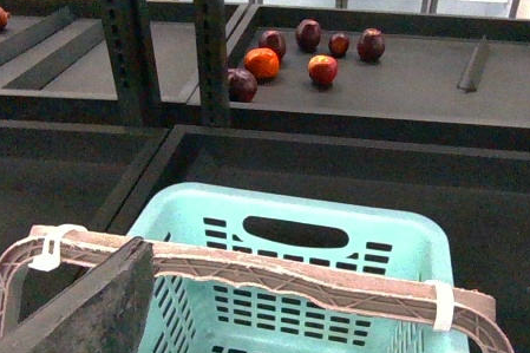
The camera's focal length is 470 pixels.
Figure out whether the handle @ (277, 278) lies left or right of the hand.
=> left
Moving forward 18cm along where it's aimed, does the hand stay short of the handle @ (277, 278)? Answer yes or no.
=> No.
